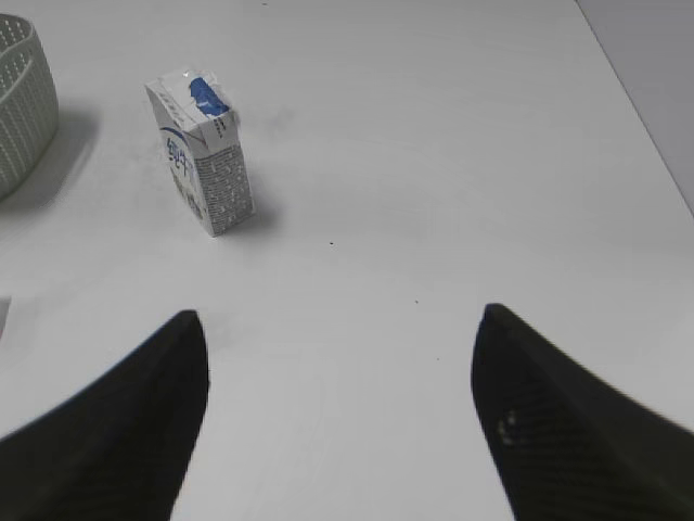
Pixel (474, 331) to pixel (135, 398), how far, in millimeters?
301

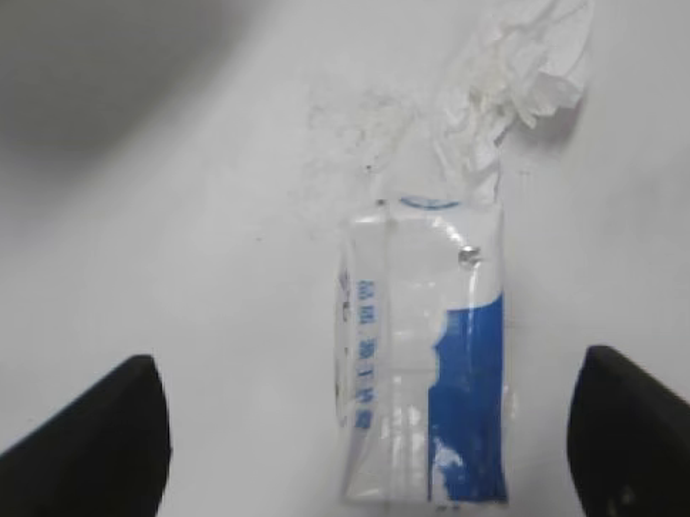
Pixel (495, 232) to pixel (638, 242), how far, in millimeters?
120

